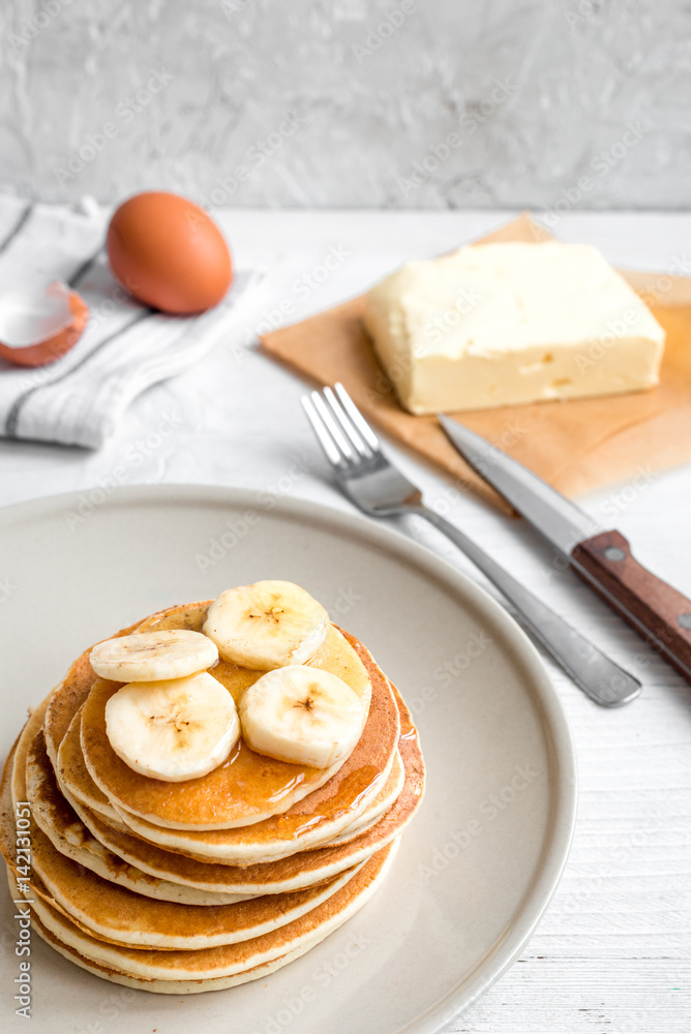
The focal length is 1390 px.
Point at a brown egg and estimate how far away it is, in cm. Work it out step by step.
Pixel: (169, 253)
Edges: (118, 208), (220, 299)
Size in the image = √((220 - 118)² + (299 - 208)²) = 137 px
Physical size ≈ 5.6 cm
Distance from the camera = focal length · physical size / size in the image = 1390 · 5.6 / 137 = 56.8 cm
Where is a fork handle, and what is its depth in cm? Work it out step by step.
Pixel: (547, 626)
Edges: (421, 506), (626, 702)
Size in the image = √((626 - 421)² + (702 - 506)²) = 284 px
Physical size ≈ 8.8 cm
Distance from the camera = focal length · physical size / size in the image = 1390 · 8.8 / 284 = 43.1 cm
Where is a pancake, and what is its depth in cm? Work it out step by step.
Pixel: (221, 953)
Edges: (60, 941), (383, 879)
Size in the image = √((383 - 60)² + (941 - 879)²) = 329 px
Physical size ≈ 8.1 cm
Distance from the camera = focal length · physical size / size in the image = 1390 · 8.1 / 329 = 34.2 cm
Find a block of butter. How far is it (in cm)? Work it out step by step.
Pixel: (512, 328)
Edges: (367, 328), (661, 328)
Size in the image = 661 - 367 = 294 px
Physical size ≈ 11.6 cm
Distance from the camera = focal length · physical size / size in the image = 1390 · 11.6 / 294 = 54.8 cm
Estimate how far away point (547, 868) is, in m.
0.349
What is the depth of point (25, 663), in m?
0.405
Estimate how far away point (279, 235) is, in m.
0.678
